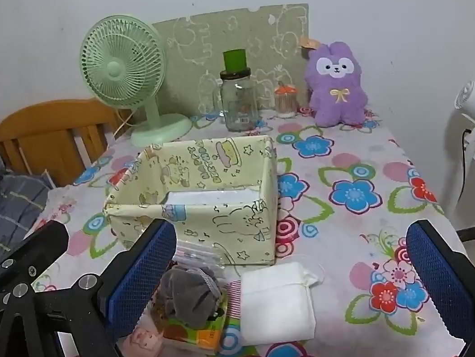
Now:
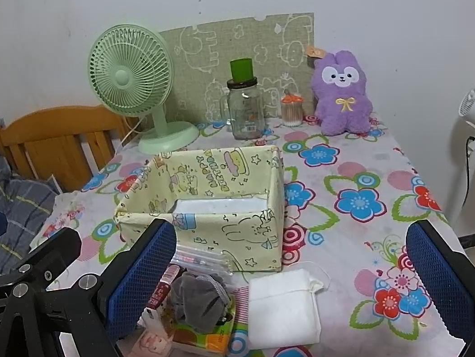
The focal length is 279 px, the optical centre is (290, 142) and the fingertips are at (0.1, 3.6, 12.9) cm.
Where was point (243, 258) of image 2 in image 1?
[235, 251]
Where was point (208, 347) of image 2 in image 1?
[199, 343]
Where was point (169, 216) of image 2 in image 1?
[159, 207]
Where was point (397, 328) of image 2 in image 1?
[395, 323]
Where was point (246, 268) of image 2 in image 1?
[239, 262]
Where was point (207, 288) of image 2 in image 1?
[198, 281]
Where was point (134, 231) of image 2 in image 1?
[124, 224]
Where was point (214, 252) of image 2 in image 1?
[205, 244]
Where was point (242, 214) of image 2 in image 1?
[233, 204]
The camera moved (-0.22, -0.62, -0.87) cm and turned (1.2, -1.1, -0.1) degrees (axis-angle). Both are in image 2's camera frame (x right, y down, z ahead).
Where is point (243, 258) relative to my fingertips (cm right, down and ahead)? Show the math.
In image 1: (235, 251)
Lens distortion: small
Corrected for the turn = (235, 251) rotated by (-1.2, 1.1, 0.1) degrees = (240, 257)
Disparity in x = 240 − 243 = -3 px, too small to triangulate
Estimated depth ≈ 30.3 cm
Right of the camera ≈ -5.4 cm
Down from the camera ≈ 13.6 cm
From the fingertips = (right, down, depth) − fingertips = (-5.4, 13.6, 30.3) − (0.1, 3.6, 12.9) = (-5.5, 10.0, 17.4) cm
Between the fingers? no
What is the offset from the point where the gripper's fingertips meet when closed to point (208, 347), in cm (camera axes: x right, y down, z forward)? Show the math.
In image 1: (199, 343)
Lens distortion: too large to triangulate
Estimated depth ≈ 20.2 cm
Right of the camera ≈ -7.7 cm
Down from the camera ≈ 19.3 cm
From the fingertips = (right, down, depth) − fingertips = (-7.7, 19.3, 20.2) − (0.1, 3.6, 12.9) = (-7.8, 15.7, 7.3) cm
Between the fingers? no
